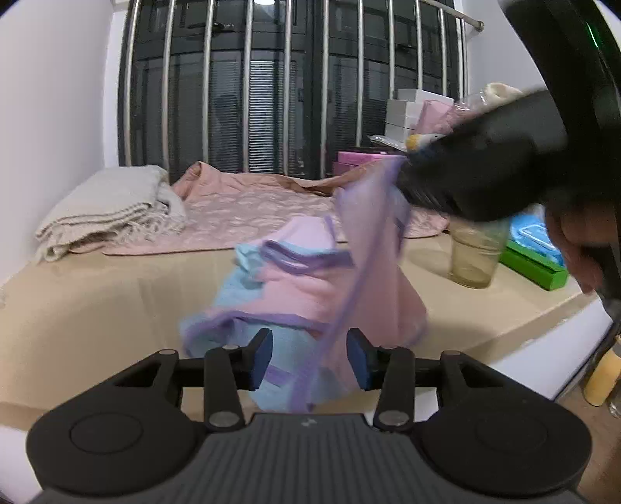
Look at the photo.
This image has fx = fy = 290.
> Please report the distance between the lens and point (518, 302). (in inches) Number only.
11
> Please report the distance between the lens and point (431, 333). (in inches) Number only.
10
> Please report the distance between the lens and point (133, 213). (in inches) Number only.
18
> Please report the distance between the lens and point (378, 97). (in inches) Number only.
37
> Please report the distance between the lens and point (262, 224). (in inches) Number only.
22
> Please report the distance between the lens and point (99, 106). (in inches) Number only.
28
